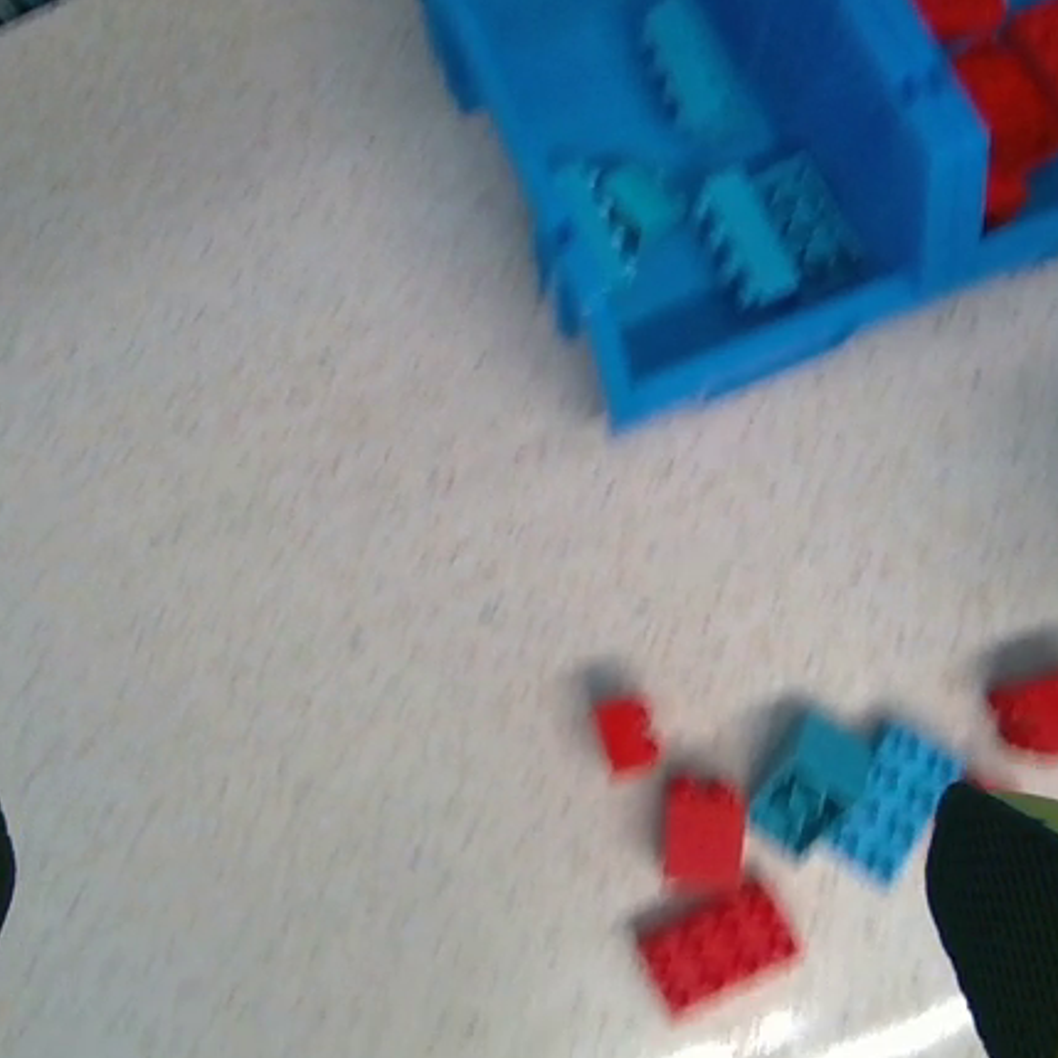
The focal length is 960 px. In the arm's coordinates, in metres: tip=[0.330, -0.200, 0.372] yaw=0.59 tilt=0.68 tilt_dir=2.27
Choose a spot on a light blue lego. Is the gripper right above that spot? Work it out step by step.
Light blue lego: pixel (812, 780)
Spot straight below the gripper: (539, 714)
Gap right in the picture ≈ 0.112 m
Gap up in the picture ≈ -0.025 m
Picture right, in the arm's axes = (cos(yaw), sin(yaw)) = (cos(0.59), sin(0.59)) = (0.831, 0.556)
Picture up, in the arm's axes = (-sin(yaw), cos(yaw)) = (-0.556, 0.831)
Move = gap right × picture right + gap up × picture up = 0.112 × (0.831, 0.556) + (-0.025) × (-0.556, 0.831) = (0.107, 0.041) m
Goal = tip + move = (0.330, -0.200) + (0.107, 0.041) = (0.437, -0.159) m
Distance to move = √(0.107² + 0.041²) = 0.115 m
Lined up (within 0.02 m)? 0.115 ≥ 0.02, so no
